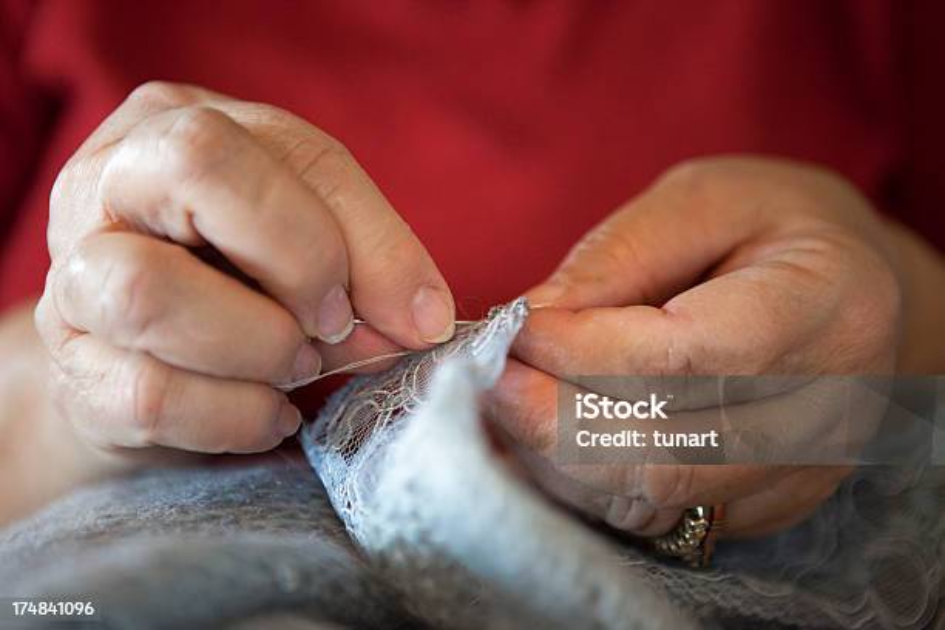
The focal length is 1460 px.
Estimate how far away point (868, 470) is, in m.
0.357
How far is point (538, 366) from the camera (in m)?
0.336
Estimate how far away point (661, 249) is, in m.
0.371
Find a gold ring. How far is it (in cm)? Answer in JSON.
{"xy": [694, 536], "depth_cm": 35.4}
